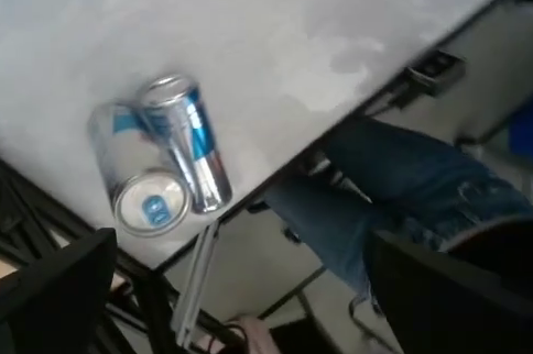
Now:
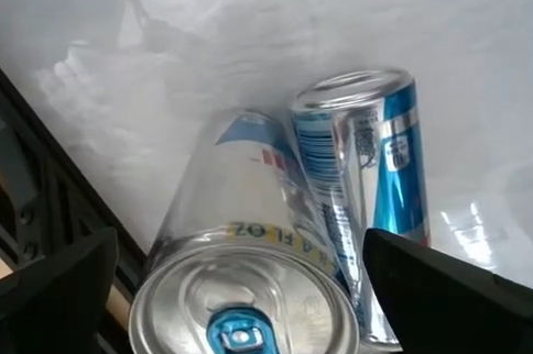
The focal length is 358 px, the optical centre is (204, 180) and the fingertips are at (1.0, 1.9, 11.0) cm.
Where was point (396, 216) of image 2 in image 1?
[201, 148]
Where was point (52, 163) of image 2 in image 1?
out of view
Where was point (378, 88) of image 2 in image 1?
[183, 91]
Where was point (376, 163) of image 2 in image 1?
[188, 126]
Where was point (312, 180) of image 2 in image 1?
[160, 138]
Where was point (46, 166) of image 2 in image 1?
out of view
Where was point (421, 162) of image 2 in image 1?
[208, 120]
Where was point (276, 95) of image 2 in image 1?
[130, 93]
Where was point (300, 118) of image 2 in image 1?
[147, 108]
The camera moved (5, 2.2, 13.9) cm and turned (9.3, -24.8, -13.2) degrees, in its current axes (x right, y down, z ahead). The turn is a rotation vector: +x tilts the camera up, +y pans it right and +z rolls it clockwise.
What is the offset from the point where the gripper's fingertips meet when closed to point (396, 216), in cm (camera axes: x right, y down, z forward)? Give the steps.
Same point in image 1: (201, 148)
Lens distortion: small, but there's too little parallax to triangulate reliably
Estimated depth ≈ 15.2 cm
Right of the camera ≈ 8.3 cm
Down from the camera ≈ 1.5 cm
From the fingertips = (right, down, depth) - fingertips = (8.3, 1.5, 15.2) - (1.0, 1.9, 11.0) = (7.3, -0.4, 4.2) cm
Between the fingers? no
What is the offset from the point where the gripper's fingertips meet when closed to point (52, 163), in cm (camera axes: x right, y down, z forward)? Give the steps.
Same point in image 1: out of view, so can't triangulate
Estimated depth ≈ 19.9 cm
Right of the camera = (x - centre x) · depth / focal length = (52 - 204) · 19.9 / 358 = -8.4 cm
Down from the camera = (y - centre y) · depth / focal length = (163 - 180) · 19.9 / 358 = -0.9 cm
From the fingertips = (right, down, depth) - fingertips = (-8.4, -0.9, 19.9) - (1.0, 1.9, 11.0) = (-9.4, -2.8, 8.9) cm
Between the fingers? no
